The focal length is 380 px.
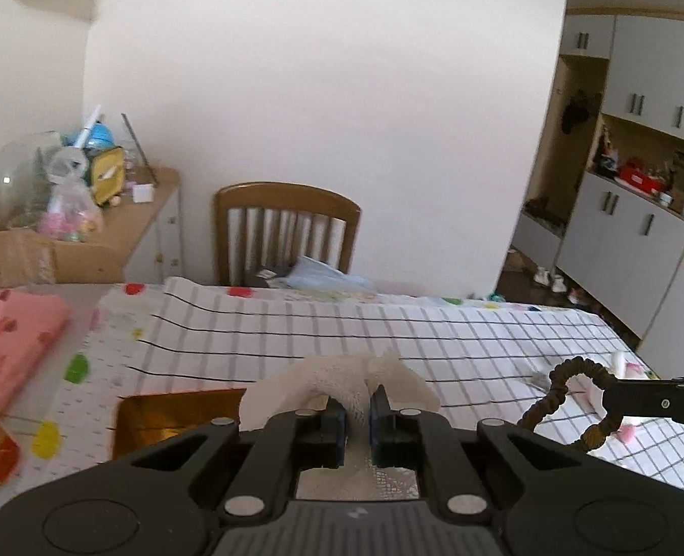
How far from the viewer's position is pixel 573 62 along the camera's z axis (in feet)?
7.739

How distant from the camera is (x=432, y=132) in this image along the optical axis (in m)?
1.216

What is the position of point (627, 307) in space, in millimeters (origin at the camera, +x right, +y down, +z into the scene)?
(1840, 157, 1947)

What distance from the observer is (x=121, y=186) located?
0.903 meters

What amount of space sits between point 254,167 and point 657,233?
225.2 cm

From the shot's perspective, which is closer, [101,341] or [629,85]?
[101,341]

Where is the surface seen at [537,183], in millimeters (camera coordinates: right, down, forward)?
(1719, -864, 2986)

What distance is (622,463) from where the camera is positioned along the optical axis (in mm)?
369

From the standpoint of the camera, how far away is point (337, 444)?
0.310 ft

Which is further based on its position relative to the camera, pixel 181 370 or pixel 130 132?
pixel 130 132

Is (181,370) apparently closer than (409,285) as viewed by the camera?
Yes

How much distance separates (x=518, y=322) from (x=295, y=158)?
84.6 centimetres

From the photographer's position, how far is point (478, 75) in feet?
3.720

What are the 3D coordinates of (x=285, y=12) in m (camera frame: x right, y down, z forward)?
(-0.180, -0.809, 0.941)

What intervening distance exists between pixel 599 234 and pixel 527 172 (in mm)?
1346

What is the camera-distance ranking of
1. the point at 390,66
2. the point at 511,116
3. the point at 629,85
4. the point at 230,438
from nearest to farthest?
the point at 230,438 → the point at 390,66 → the point at 511,116 → the point at 629,85

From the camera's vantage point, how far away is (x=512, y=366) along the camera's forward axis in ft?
1.788

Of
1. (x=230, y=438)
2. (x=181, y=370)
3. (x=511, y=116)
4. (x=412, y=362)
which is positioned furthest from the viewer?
(x=511, y=116)

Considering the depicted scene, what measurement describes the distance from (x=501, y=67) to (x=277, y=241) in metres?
1.013

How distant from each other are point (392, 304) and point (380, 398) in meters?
0.544

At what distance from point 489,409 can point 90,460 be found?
1.608ft

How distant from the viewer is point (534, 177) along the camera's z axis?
2970 millimetres

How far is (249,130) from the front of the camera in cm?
110.3
